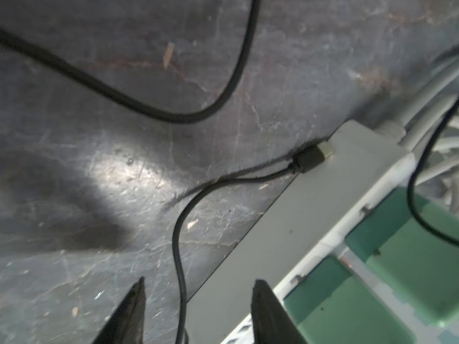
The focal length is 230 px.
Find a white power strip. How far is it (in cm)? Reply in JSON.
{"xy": [312, 225], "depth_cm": 11.8}
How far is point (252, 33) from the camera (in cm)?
7.1
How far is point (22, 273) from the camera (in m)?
0.083
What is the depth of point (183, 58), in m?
0.068
